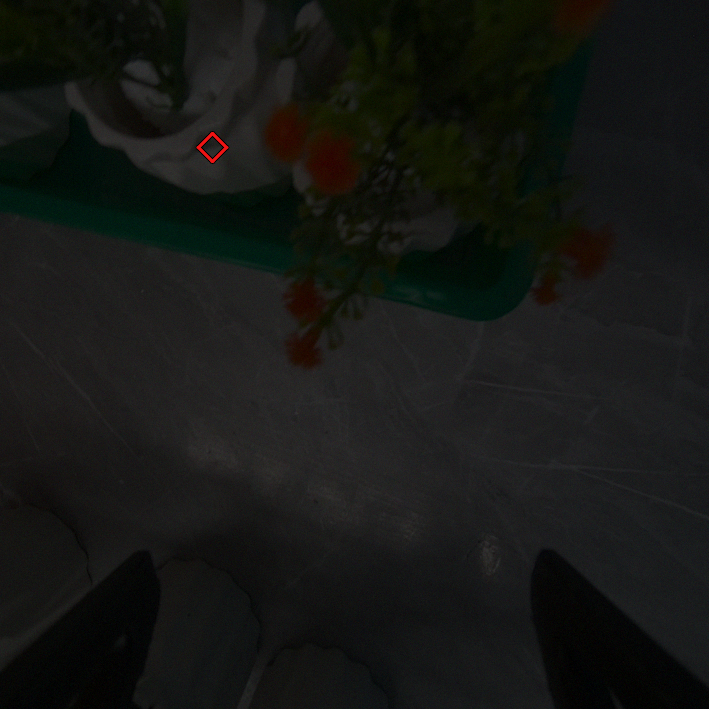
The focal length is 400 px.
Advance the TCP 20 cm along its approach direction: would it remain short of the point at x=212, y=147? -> no
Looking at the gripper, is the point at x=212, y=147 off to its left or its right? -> left
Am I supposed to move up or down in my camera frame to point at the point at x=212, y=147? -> up
